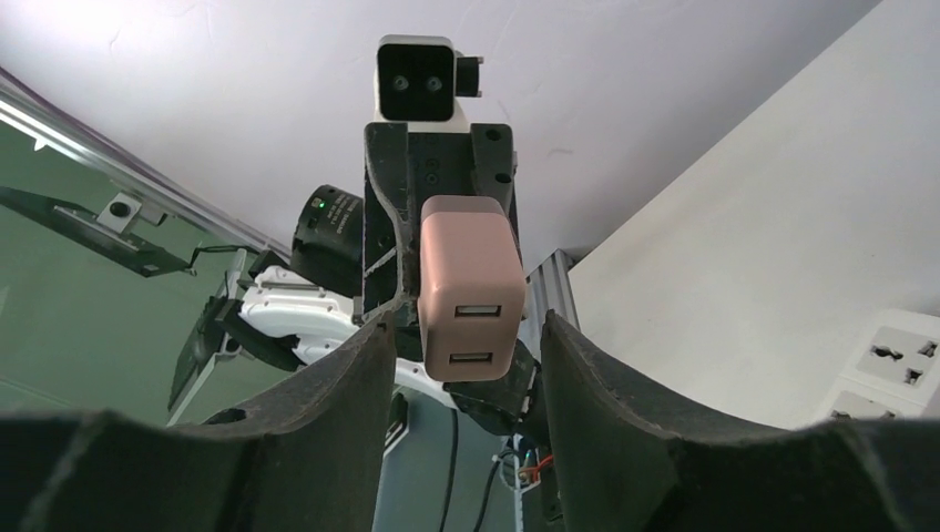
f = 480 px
how long the brown plug adapter in real life
Reply in plain English.

That's around 0.056 m.

Could you tell me how far apart the white power strip at column 886, row 387 and the brown plug adapter at column 471, row 299 really are? Reply in plain English.

My estimate is 0.306 m.

Can you estimate how wide the brown plug adapter actually is? Reply in plain English.

About 0.027 m.

